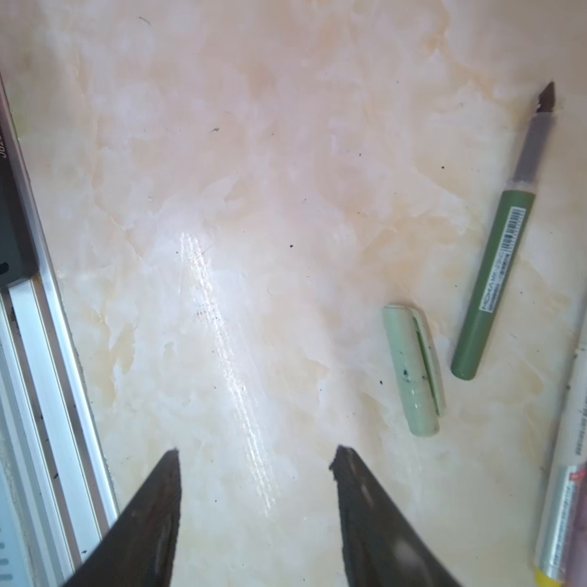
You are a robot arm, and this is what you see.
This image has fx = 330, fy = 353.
What's the sideways correction so the jaws line up with the white-and-yellow pen at (x=576, y=432) in m?
=> 0.134 to the right
What's the sideways correction so the jaws line up with the dark green pen at (x=489, y=284) in m?
=> 0.102 to the right
What's the sideways correction so the jaws line up with the sage green cap in m?
=> 0.073 to the right
Depth to the sage green cap, please. (Unit: m) Leave out the unit.
=> 0.151
Camera frame question: should the TCP go up or down to point at the dark green pen at (x=489, y=284)?
=> up
How far forward until the jaws are level with the dark green pen at (x=489, y=284) in m? Leave out the unit.
=> 0.063
